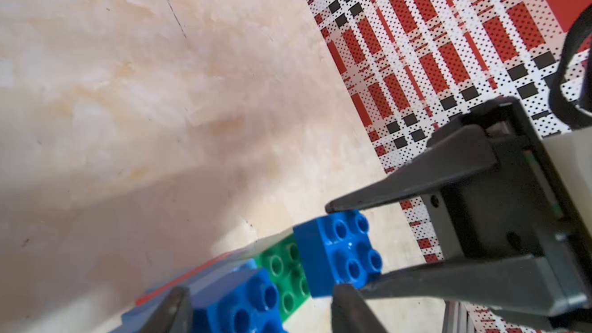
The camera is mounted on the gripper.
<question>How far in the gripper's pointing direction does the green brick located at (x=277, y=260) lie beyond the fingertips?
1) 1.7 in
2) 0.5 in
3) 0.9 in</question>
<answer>1) 1.7 in</answer>
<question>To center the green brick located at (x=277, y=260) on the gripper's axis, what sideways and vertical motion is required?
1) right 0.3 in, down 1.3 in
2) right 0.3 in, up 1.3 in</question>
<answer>1) right 0.3 in, down 1.3 in</answer>
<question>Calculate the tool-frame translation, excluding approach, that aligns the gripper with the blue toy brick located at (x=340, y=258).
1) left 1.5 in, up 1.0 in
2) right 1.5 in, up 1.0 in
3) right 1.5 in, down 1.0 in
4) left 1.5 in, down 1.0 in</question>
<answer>3) right 1.5 in, down 1.0 in</answer>
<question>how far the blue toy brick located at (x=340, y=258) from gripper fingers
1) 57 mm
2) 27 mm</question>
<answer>1) 57 mm</answer>
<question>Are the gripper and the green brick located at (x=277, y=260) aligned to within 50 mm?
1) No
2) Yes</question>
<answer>2) Yes</answer>
